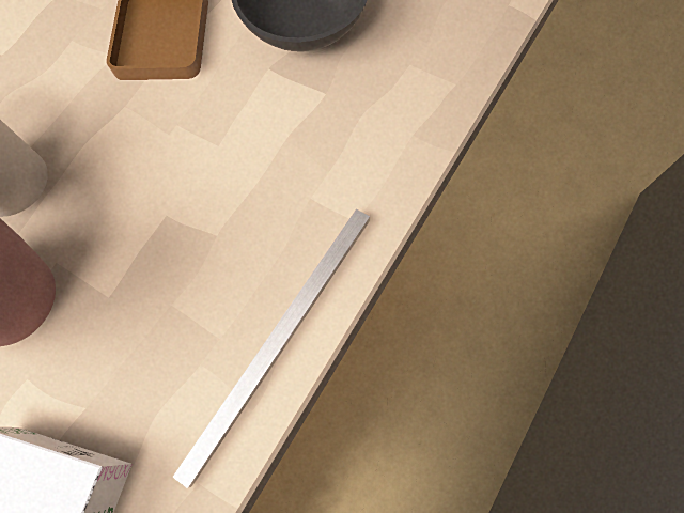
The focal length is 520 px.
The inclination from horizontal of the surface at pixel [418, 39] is 0 deg.
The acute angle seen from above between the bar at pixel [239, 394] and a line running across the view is 57 deg.
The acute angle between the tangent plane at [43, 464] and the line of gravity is 90 deg.
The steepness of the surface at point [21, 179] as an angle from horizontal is 89 deg.
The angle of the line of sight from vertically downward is 20 deg.
